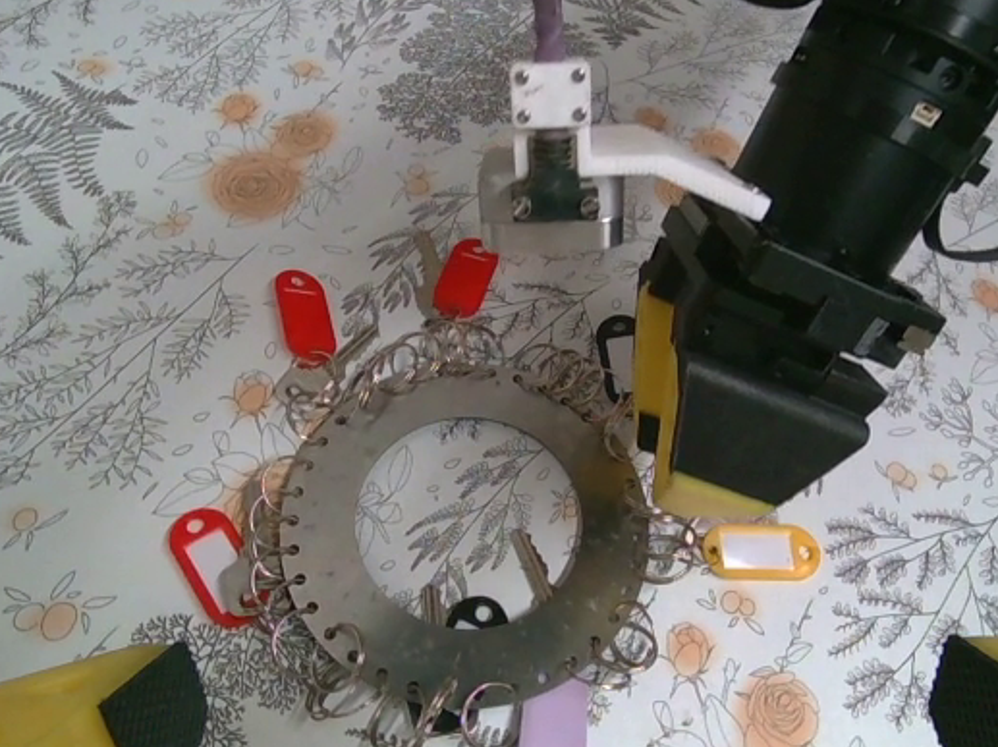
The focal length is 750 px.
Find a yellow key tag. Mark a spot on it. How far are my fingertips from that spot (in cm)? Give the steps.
Where the fingertips would meet: pixel (567, 675), depth ~ 9.4 cm
Yellow key tag: pixel (742, 553), depth ~ 29.6 cm
Ahead = object depth - fingertip depth = 29.6 - 9.4 = 20.2 cm
Right of the fingertips ~ 7.3 cm
Down from the fingertips ~ 2.6 cm
Distance = sqrt(ahead**2 + right**2 + down**2) = sqrt(20.2**2 + 7.3**2 + 2.6**2) = 21.6 cm
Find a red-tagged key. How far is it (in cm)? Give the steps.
Position in the image: (471, 265)
Edge pixels: (442, 269), (487, 288)
Span in the image = sqrt((487 - 442)**2 + (288 - 269)**2) = 49 px
True span ~ 2.2 cm
Distance = focal length * true span / span in the image = 750 * 2.2 / 49 = 33.7 cm
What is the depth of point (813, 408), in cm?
20.9
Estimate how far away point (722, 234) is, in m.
0.212
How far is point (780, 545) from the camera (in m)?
0.300
